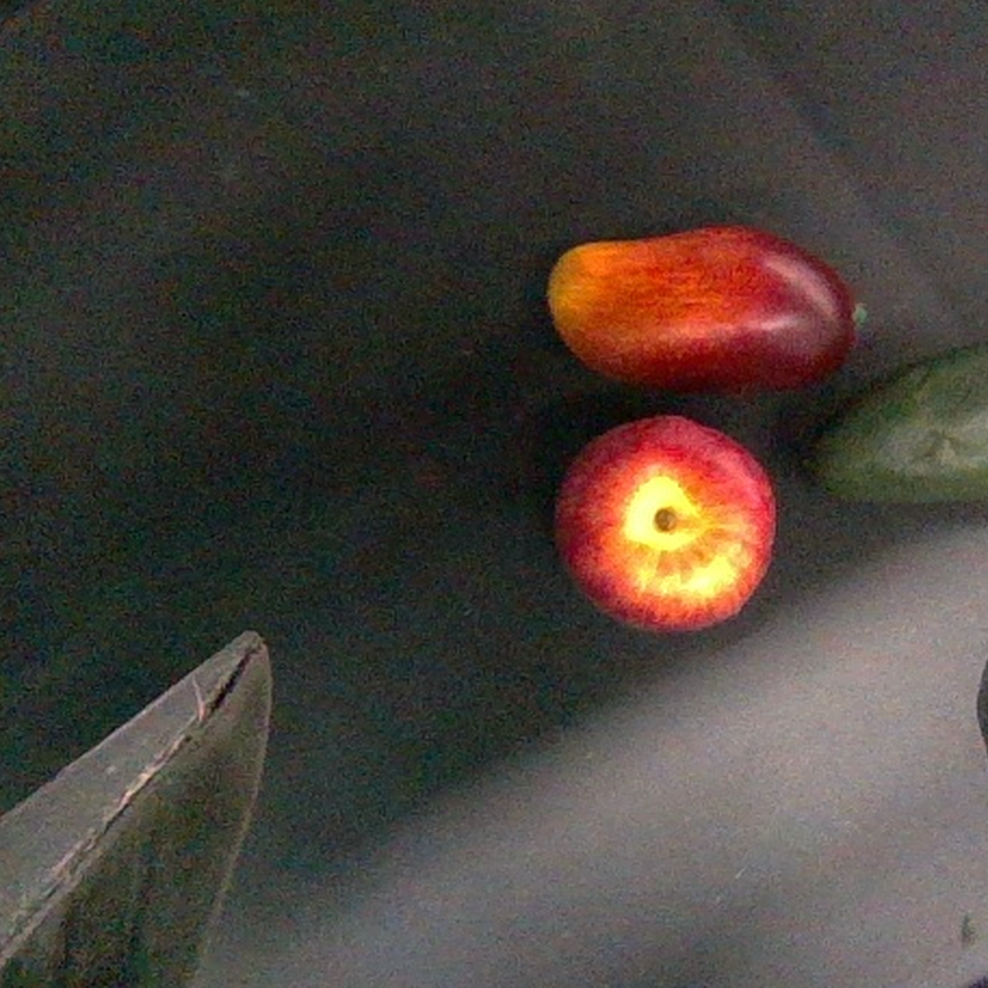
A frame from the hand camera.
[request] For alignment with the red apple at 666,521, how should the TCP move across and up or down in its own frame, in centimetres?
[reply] Right by 2.9 centimetres, down by 8.7 centimetres
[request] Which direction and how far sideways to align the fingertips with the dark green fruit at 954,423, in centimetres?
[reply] Right by 13.1 centimetres
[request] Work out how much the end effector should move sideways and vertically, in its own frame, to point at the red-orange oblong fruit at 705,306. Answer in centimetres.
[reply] Right by 5.0 centimetres, down by 3.9 centimetres
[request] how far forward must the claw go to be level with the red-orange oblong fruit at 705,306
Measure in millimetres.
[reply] 245 millimetres
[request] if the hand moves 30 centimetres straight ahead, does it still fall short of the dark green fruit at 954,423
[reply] No
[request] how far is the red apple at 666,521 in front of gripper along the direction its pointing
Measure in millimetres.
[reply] 167 millimetres
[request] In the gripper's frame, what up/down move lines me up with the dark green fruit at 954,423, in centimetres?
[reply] Down by 6.4 centimetres
